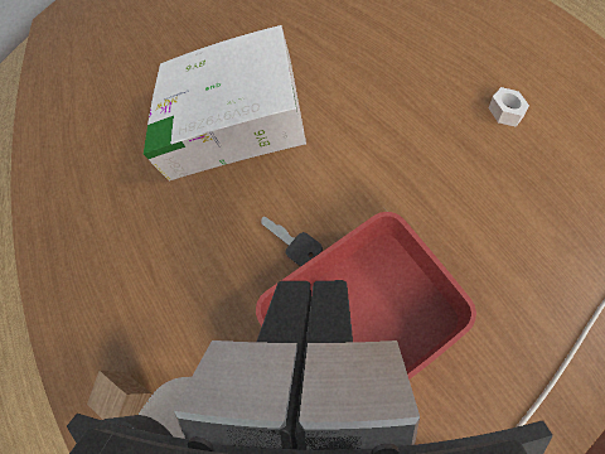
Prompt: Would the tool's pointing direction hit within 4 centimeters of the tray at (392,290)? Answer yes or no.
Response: no

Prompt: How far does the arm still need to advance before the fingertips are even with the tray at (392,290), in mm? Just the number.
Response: 96

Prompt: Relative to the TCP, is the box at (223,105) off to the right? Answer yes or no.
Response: no

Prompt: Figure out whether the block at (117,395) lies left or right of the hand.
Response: left

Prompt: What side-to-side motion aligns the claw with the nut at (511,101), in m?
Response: right 0.180

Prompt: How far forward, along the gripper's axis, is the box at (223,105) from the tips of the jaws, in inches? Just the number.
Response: 6.2

